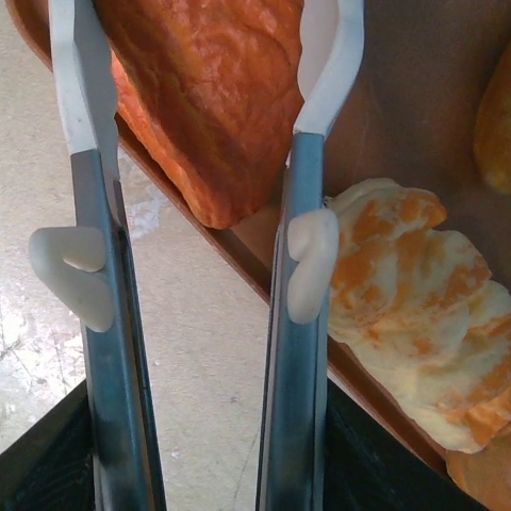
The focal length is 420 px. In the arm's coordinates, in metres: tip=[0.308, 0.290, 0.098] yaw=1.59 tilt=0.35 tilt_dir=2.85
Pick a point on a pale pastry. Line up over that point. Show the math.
Pale pastry: pixel (423, 309)
Spot straight below the gripper: (184, 298)
Offset right in the picture ≈ 0.078 m
Offset up in the picture ≈ 0.006 m (as if seen from straight overhead; perspective puts the point's pixel below the landing spot)
Picture right, in the arm's axes = (cos(yaw), sin(yaw)) = (cos(1.59), sin(1.59)) = (-0.019, 1.000)
Picture up, in the arm's axes = (-sin(yaw), cos(yaw)) = (-1.000, -0.019)
Move = offset right × picture right + offset up × picture up = 0.078 × (-0.019, 1.000) + 0.006 × (-1.000, -0.019) = (-0.007, 0.078) m
New position = tip + move = (0.308, 0.290) + (-0.007, 0.078) = (0.301, 0.368) m
Distance to move = √((-0.007)² + 0.078²) = 0.078 m
Lined up to begin with (within 0.02 m)? 0.078 ≥ 0.02, so no
